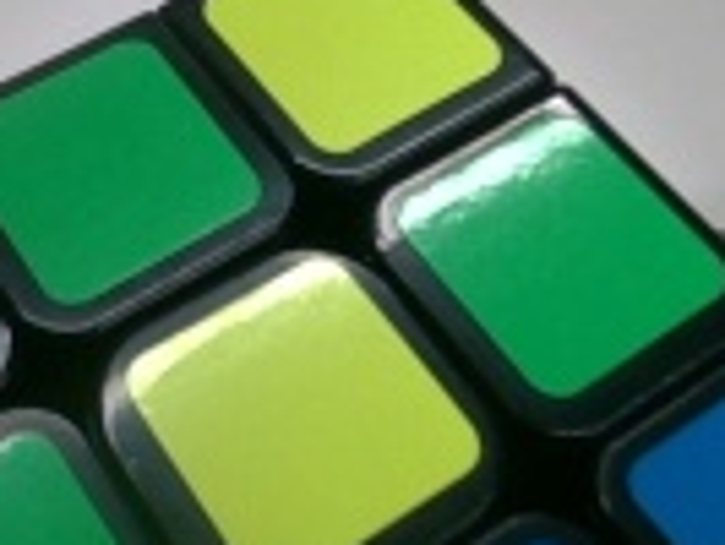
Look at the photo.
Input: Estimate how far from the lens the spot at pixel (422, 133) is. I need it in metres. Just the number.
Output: 0.080
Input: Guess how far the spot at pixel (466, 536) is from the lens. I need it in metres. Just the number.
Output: 0.071
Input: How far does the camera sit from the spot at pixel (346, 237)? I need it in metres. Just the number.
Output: 0.079
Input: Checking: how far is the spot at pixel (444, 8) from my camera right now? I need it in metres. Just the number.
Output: 0.085
